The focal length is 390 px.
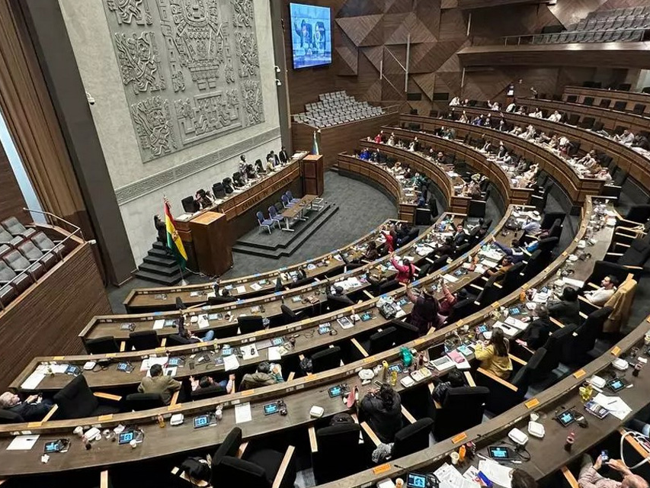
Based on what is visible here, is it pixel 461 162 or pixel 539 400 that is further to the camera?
pixel 461 162

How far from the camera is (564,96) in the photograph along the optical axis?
1709cm

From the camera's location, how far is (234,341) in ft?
18.4

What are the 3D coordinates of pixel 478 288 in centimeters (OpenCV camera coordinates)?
(270, 79, 705)

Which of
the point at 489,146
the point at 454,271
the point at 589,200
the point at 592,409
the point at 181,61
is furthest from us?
the point at 489,146

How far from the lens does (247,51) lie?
13225 mm

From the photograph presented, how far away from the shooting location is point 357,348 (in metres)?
5.66

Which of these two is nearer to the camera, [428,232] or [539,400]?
[539,400]

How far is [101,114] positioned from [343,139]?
36.8ft

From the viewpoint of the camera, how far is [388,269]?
25.8 feet

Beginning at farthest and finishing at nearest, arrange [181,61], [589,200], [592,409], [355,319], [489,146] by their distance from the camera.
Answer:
[489,146]
[181,61]
[589,200]
[355,319]
[592,409]

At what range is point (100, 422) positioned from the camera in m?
4.11

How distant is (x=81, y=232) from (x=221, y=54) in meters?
7.08

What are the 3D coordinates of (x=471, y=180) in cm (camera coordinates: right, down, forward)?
(453, -199, 1237)

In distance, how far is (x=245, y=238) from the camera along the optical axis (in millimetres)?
11567

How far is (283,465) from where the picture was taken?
149 inches

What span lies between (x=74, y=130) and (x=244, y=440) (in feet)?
25.7

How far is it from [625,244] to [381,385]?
6.51 m

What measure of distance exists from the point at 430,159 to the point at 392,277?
28.0 ft

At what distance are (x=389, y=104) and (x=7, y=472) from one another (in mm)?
20737

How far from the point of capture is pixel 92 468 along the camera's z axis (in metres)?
3.72

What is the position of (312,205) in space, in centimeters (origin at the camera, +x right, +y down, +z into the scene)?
(-48, -131, 1310)

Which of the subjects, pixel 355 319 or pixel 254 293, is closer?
pixel 355 319
